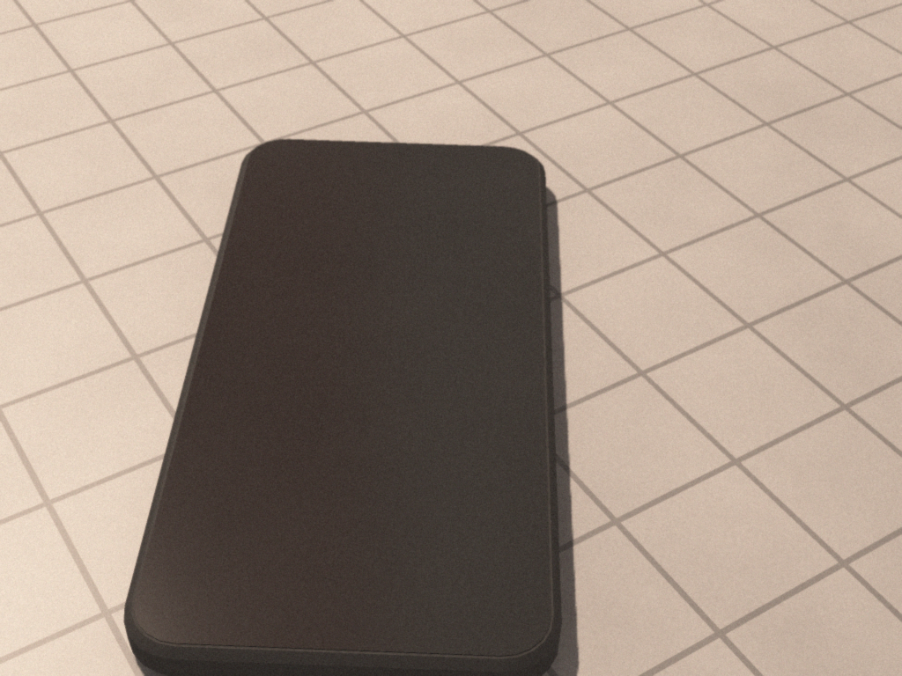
The range from the camera to the phone seen at <364, 427> is 258 mm.
The Euclidean distance from the spot at <501, 361> to the phone seen at <364, 427> measures 33 mm.
Seen from the camera, the spot at <501, 361> lies at a depth of 272 mm.
Looking at the spot at <342, 593> and the spot at <97, 272>, what sits nearer the lens is the spot at <342, 593>.
Taking depth into account, the spot at <230, 212> and the spot at <342, 593> are 115 mm apart.
